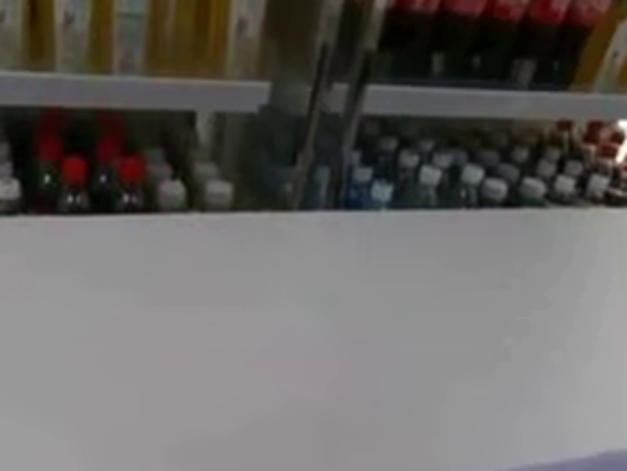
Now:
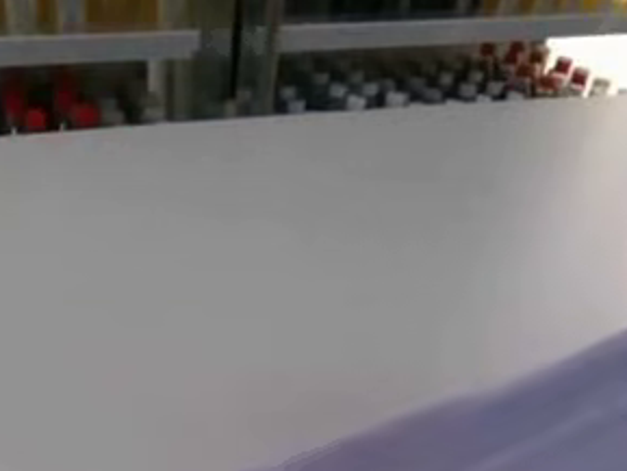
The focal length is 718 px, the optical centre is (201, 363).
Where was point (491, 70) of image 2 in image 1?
[568, 148]
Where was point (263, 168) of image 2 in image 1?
[415, 290]
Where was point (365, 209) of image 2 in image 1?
[570, 368]
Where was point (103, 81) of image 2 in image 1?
[149, 123]
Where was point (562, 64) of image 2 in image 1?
out of view
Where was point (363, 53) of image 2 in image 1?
[432, 119]
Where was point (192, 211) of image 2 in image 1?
[335, 359]
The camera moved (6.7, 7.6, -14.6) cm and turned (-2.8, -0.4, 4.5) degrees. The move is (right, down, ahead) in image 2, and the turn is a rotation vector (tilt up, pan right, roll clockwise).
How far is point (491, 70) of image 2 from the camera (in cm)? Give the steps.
Same point in image 1: (568, 148)
Lens distortion: small
With the camera's turn undone = (568, 148) rotated by (2.8, 0.4, -4.5) degrees = (561, 79)
Shift in x = 561 - 491 = 70 px
Pixels from centre = 561 - 201 = 360 px
Depth = (focal length * move right - pixels from centre * move ahead) / shift = (718 * 6.7 - 360 * (-14.6)) / 70 = (4810.6 - (-5256)) / 70 = 10066.6 / 70 = 143.8 cm
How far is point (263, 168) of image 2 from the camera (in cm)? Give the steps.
Same point in image 1: (415, 290)
Lens distortion: small
With the camera's turn undone = (415, 290) rotated by (2.8, 0.4, -4.5) degrees = (414, 237)
Shift in x = 414 - 263 = 151 px
Pixels from centre = 414 - 201 = 213 px
Depth = (focal length * move right - pixels from centre * move ahead) / shift = (718 * 6.7 - 213 * (-14.6)) / 151 = (4810.6 - (-3109.8)) / 151 = 7920.4 / 151 = 52.5 cm
